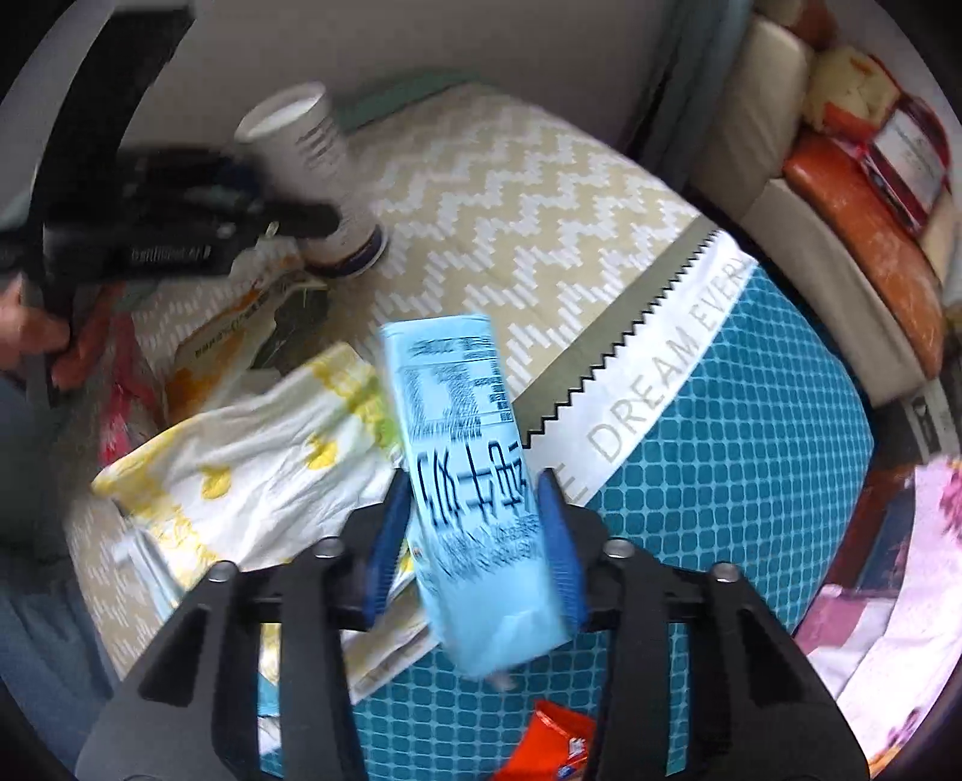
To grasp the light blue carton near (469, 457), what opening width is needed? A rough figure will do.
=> 0.04 m
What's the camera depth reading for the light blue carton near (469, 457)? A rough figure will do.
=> 0.11 m
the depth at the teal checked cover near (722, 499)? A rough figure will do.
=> 0.16 m
